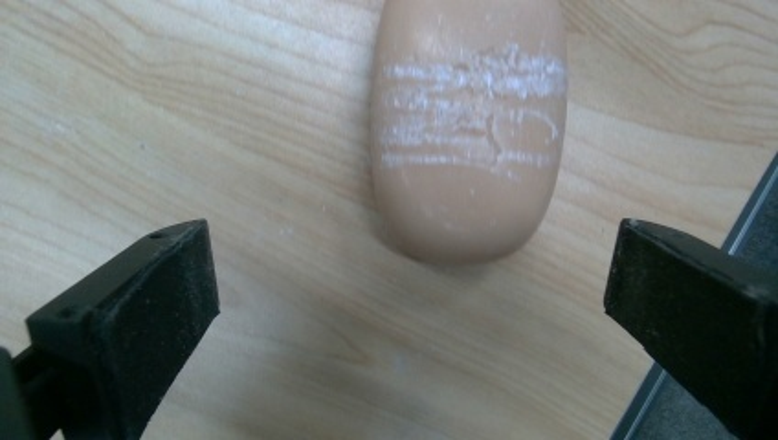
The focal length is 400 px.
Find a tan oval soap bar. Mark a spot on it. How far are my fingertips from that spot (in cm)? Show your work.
Where the fingertips would meet: at (419, 250), depth ≈ 11.2 cm
Tan oval soap bar: at (468, 99), depth ≈ 10.2 cm
Ahead = object depth - fingertip depth = 10.2 - 11.2 = -1.0 cm
Right of the fingertips ≈ 1.2 cm
Down from the fingertips ≈ -3.9 cm
Total distance = √(ahead² + right² + down²) = √((-1.0)² + 1.2² + (-3.9)²) = 4.2 cm
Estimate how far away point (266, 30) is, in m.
0.122
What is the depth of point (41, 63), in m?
0.118
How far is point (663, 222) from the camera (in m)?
0.140
